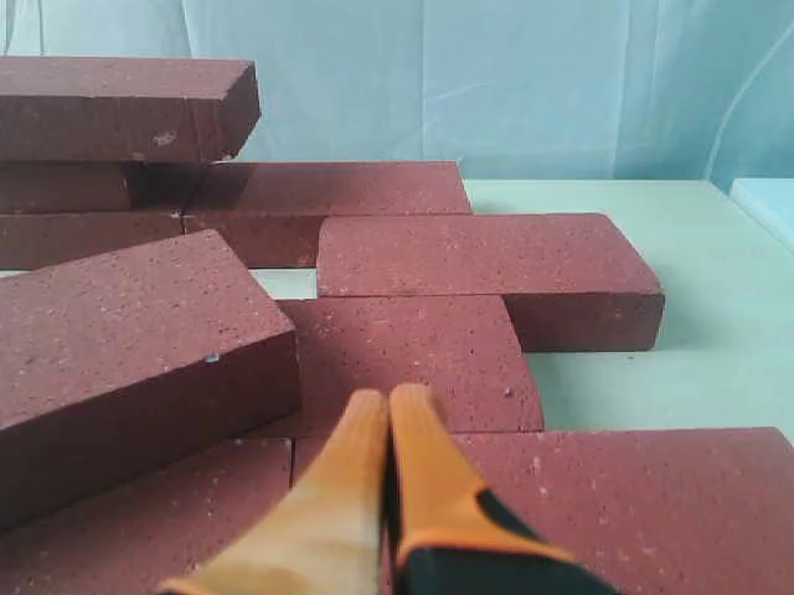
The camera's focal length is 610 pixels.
Along the gripper's pointing direction, how far is the fingertip plane from the flat bricks at (x=416, y=360), in inches? 8.0 in
Should the TCP slide left or right to align with the flat bricks at (x=416, y=360)? Right
